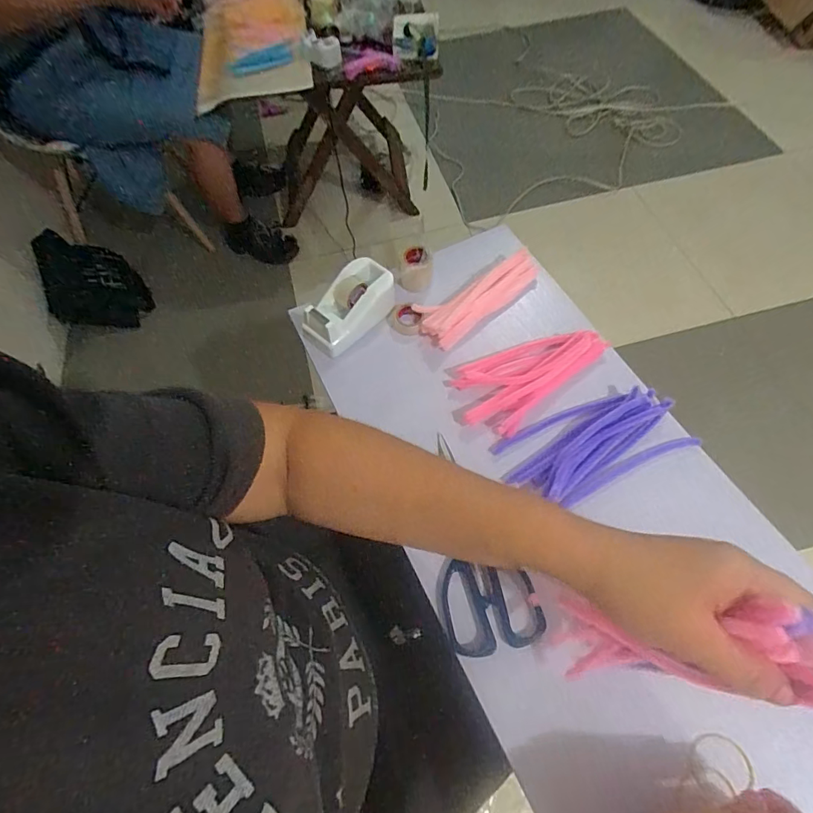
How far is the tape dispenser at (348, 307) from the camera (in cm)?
47.2
